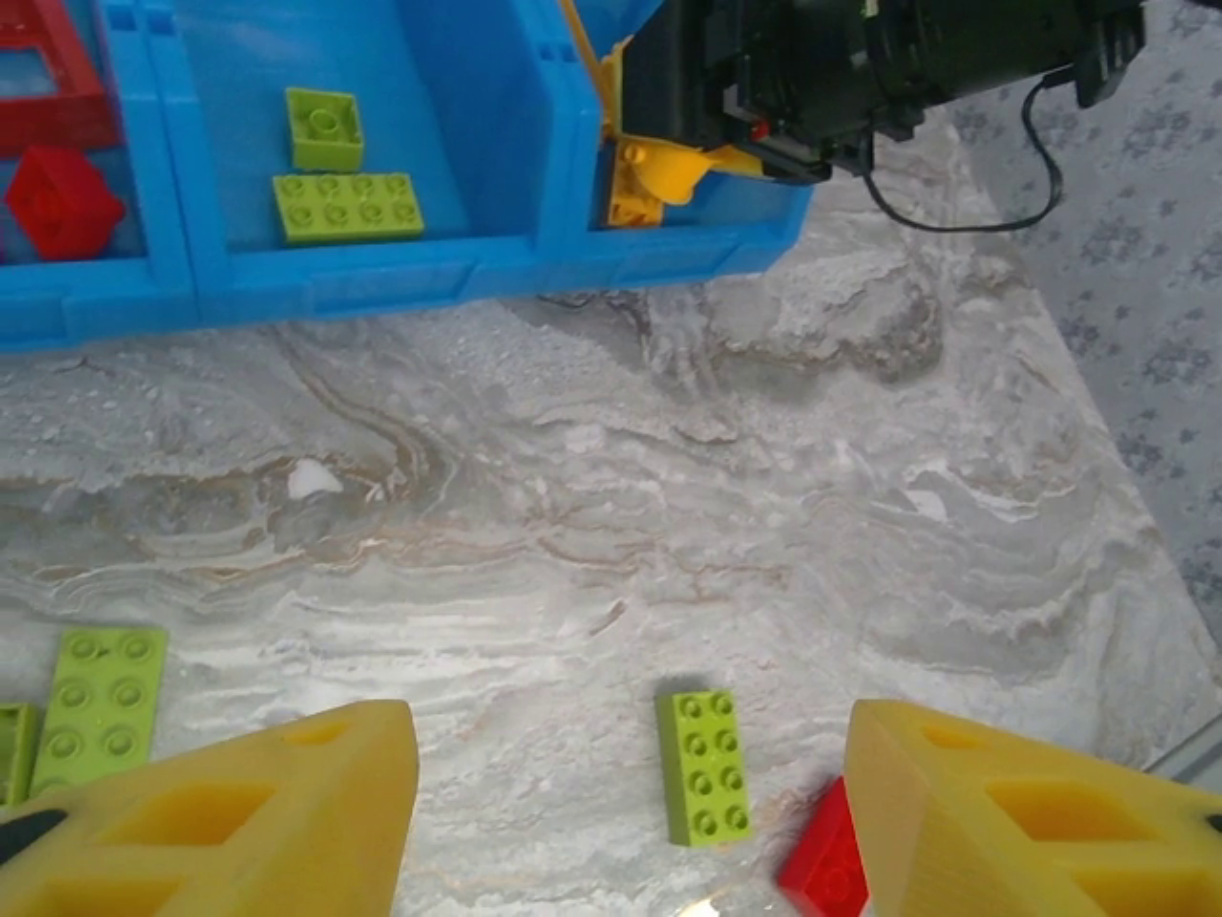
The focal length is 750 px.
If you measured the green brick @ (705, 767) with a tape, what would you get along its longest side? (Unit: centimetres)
6.3 centimetres.
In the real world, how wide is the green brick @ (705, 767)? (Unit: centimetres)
3.5 centimetres.
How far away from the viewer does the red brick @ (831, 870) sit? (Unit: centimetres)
33.6 centimetres.
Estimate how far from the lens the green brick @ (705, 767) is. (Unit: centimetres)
33.2 centimetres.
